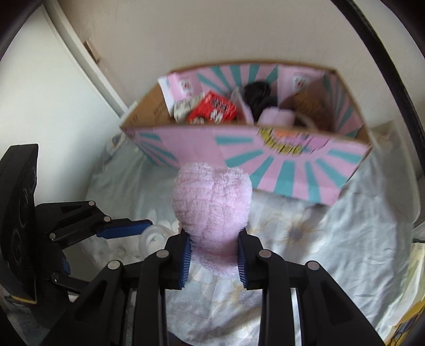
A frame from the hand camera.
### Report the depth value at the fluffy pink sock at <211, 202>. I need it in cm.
It's roughly 9.9cm from the lens.

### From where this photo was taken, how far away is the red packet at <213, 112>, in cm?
21.2cm from the camera.

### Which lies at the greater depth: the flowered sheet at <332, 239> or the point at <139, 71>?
The farther one is the point at <139, 71>.

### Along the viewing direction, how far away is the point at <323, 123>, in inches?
The depth is 7.6in.

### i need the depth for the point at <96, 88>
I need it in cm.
31.5cm, roughly.

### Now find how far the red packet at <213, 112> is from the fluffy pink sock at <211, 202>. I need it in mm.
Best guess: 155mm.

